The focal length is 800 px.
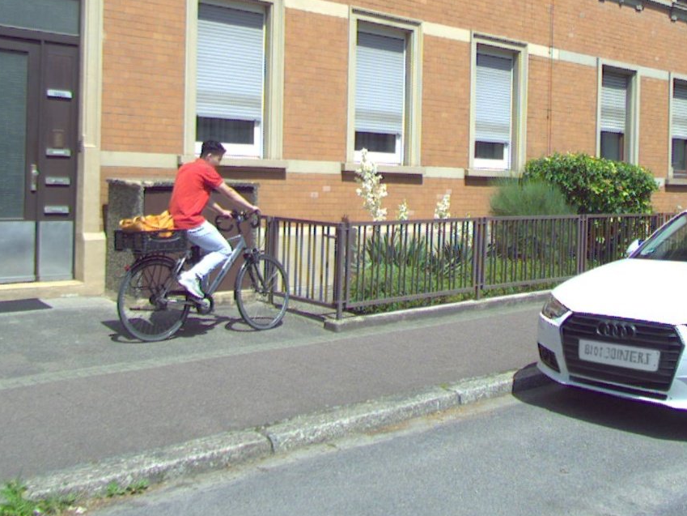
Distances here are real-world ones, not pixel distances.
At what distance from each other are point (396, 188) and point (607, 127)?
5.45 meters

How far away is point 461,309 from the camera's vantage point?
881 cm

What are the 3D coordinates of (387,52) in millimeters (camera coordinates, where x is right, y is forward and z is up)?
(605, 10899, 2730)

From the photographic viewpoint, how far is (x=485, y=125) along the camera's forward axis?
12257mm

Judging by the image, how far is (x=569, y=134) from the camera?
1335 cm

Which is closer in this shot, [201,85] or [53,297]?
[53,297]

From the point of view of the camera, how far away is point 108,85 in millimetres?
8229

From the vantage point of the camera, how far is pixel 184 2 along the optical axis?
8.73 meters

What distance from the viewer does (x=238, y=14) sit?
9.34m

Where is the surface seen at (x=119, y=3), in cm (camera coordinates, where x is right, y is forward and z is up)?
(-237, 824, 258)

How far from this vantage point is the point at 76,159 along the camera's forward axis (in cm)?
822

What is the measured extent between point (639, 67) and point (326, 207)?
756 cm

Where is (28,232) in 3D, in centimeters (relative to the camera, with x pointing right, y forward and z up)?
(-317, 802, 24)

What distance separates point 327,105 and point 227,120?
127cm

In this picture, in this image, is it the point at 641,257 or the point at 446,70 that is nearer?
the point at 641,257

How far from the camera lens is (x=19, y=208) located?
7.96 metres

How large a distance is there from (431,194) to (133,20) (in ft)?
16.0

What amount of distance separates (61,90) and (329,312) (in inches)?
138

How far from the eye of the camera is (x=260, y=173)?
376 inches

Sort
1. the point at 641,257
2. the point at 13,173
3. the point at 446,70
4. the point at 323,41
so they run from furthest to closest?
1. the point at 446,70
2. the point at 323,41
3. the point at 13,173
4. the point at 641,257

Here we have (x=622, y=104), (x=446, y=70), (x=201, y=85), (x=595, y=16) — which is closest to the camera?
(x=201, y=85)

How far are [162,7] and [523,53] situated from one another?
625 centimetres
